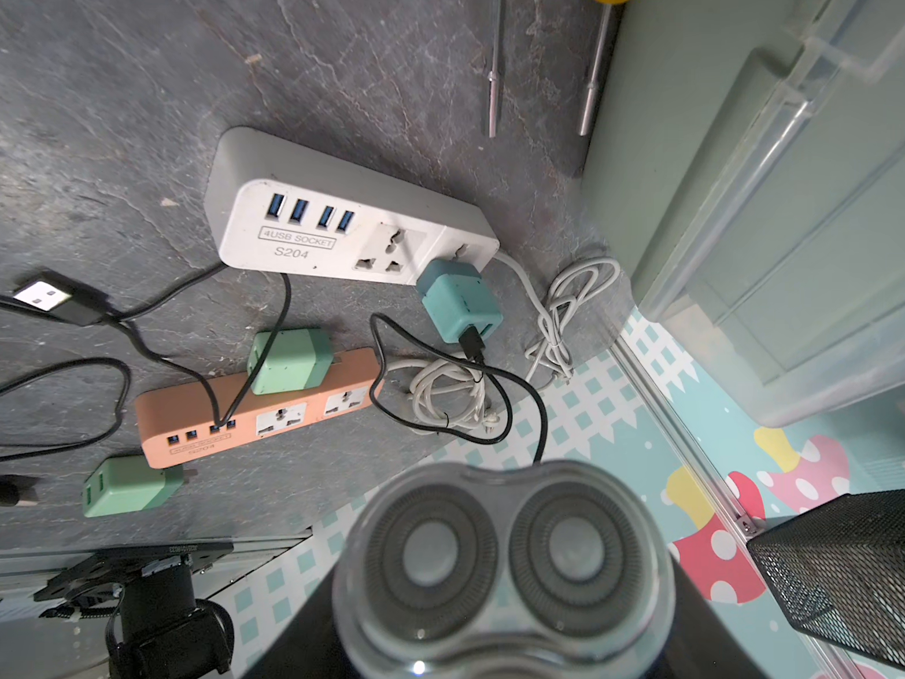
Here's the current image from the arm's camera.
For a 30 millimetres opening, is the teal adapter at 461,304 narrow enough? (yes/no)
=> No
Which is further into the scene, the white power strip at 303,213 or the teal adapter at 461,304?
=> teal adapter
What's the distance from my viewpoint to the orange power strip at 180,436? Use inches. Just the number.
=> 9.9
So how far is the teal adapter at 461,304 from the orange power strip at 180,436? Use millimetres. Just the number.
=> 203
